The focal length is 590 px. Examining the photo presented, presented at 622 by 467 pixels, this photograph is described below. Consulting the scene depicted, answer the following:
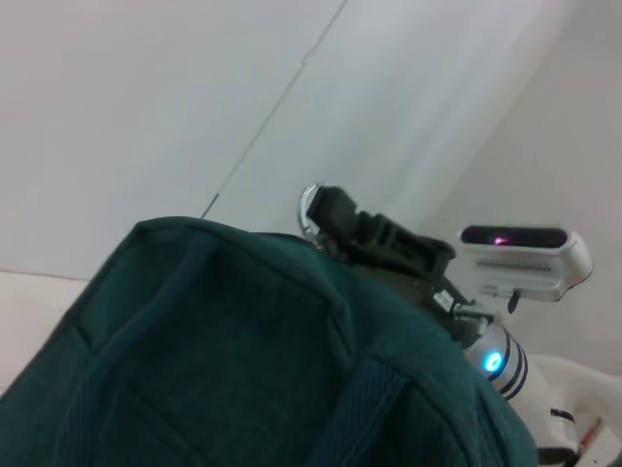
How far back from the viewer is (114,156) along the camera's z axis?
54.5cm

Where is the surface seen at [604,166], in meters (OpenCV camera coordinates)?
(0.793, -0.183, 1.579)

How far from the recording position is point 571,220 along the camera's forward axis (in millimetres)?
1598

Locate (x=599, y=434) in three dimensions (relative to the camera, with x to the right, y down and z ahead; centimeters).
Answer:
(77.6, 52.3, 157.5)

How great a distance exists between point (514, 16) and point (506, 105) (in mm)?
417

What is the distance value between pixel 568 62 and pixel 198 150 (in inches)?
51.89

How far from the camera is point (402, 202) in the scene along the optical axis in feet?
4.42

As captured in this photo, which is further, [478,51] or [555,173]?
[555,173]

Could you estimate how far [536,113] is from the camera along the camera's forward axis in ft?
5.32

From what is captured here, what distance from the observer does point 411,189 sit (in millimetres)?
1342

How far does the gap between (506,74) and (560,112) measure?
1.056ft

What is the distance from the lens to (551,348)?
160.7 cm

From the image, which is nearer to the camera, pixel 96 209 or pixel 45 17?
pixel 45 17

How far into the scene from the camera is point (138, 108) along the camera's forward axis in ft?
1.74

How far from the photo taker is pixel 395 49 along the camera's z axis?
0.86 metres

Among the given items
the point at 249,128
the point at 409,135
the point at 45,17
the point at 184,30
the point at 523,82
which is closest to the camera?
the point at 45,17

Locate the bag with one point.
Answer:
(224,370)

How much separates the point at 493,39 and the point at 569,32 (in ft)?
1.96
